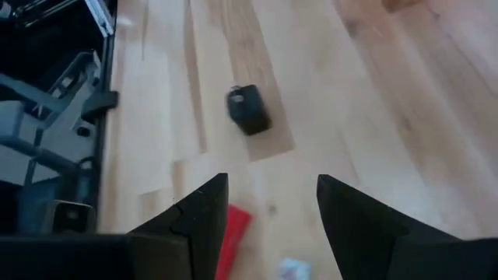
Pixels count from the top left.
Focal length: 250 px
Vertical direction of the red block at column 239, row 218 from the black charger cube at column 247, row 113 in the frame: down
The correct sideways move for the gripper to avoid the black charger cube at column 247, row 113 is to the right.
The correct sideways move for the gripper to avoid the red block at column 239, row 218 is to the right.
